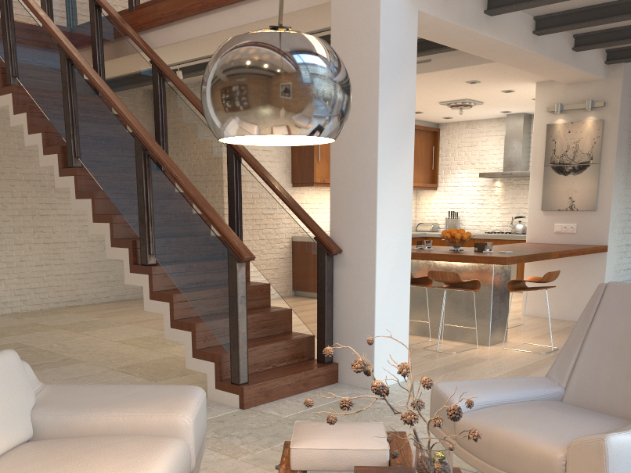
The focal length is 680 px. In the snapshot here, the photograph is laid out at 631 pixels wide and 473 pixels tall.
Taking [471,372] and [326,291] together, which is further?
[471,372]

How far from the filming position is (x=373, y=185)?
16.4 ft

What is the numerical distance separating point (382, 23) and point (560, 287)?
186 inches

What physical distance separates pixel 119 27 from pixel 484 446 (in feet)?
19.6

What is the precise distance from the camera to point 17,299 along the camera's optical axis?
8.92 m

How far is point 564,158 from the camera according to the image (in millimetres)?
8313

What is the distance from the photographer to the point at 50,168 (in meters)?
9.29

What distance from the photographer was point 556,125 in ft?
27.5

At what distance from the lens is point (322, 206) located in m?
11.0

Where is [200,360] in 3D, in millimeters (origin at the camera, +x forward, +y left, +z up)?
(4811, 823, -886)

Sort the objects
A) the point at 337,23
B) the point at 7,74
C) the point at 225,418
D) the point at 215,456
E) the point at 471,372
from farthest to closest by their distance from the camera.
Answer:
1. the point at 7,74
2. the point at 471,372
3. the point at 337,23
4. the point at 225,418
5. the point at 215,456

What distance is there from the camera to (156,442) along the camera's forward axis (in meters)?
2.64

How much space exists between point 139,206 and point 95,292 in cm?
500

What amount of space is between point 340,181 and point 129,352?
275 cm

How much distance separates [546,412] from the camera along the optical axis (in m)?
3.04

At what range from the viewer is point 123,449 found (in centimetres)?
252

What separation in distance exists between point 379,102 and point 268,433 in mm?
2415

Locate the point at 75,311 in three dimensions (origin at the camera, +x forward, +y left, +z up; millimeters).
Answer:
(9016, 3195, -994)

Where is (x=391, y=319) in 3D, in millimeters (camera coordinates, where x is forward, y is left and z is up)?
(5157, -574, -628)

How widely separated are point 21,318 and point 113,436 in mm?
6352

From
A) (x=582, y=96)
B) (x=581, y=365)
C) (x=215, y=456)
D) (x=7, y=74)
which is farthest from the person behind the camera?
(x=582, y=96)

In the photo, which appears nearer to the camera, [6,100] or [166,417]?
[166,417]

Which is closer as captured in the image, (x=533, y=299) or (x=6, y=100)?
(x=6, y=100)
